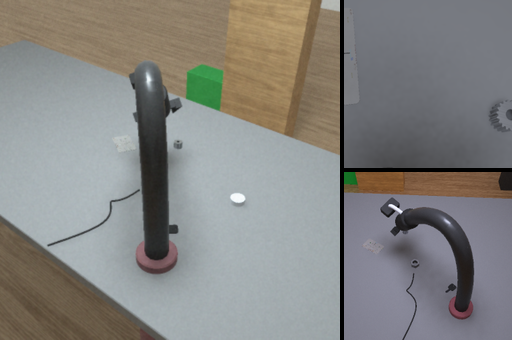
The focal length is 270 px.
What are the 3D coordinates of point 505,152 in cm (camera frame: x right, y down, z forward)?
(6.8, 6.1, 23.6)

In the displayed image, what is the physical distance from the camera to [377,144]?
0.223 m

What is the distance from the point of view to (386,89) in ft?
0.771

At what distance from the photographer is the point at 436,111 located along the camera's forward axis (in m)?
0.236

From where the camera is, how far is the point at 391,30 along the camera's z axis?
24.9cm

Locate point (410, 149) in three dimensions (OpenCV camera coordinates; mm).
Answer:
(-14, 53, 225)

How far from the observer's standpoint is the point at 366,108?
229 millimetres

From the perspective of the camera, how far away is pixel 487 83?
0.250 metres

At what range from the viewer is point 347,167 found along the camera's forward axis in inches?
8.49

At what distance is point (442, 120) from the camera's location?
0.235 m

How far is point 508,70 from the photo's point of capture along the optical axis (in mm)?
257

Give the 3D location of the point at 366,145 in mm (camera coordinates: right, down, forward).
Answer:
(-48, 48, 222)
